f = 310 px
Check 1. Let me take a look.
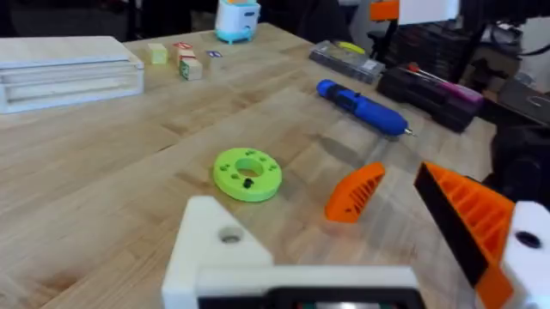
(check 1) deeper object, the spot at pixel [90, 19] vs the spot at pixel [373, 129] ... the spot at pixel [90, 19]
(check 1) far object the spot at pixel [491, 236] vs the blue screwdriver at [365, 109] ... the blue screwdriver at [365, 109]
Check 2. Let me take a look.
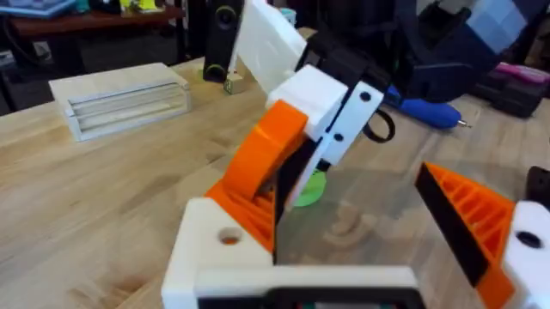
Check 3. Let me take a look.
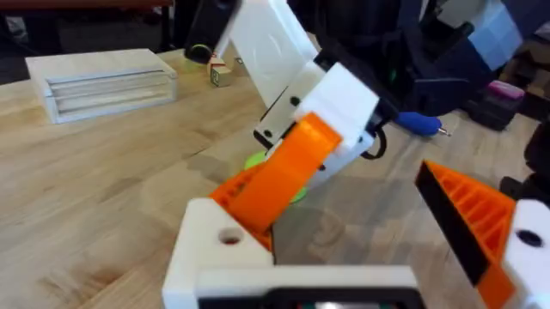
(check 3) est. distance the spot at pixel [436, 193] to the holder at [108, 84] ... 48.0cm
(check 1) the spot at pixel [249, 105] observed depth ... 57.7cm
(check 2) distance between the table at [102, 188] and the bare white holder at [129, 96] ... 17.9cm
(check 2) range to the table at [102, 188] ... 38.6cm
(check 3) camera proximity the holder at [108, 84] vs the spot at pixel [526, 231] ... the spot at pixel [526, 231]
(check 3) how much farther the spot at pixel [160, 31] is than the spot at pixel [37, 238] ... 309.4cm
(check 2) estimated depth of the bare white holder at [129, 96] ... 50.0cm
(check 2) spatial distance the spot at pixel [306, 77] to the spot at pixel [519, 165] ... 50.6cm
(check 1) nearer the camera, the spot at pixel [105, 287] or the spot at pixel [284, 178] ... the spot at pixel [105, 287]
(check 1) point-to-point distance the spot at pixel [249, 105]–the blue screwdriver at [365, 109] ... 23.1cm
